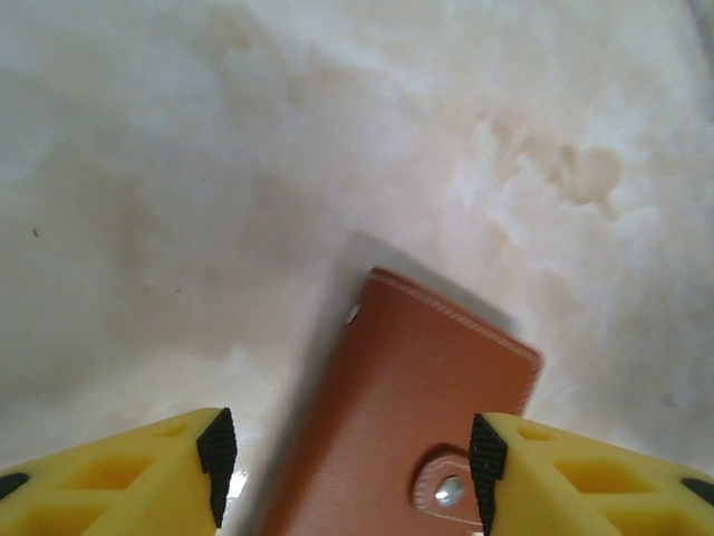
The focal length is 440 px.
1. Where's the card holder @ (x=413, y=403) relative to the claw, left or right?
Right
2. How far must the jaws travel forward to reach the level of the card holder @ (x=413, y=403) (centimeters)?
About 3.1cm
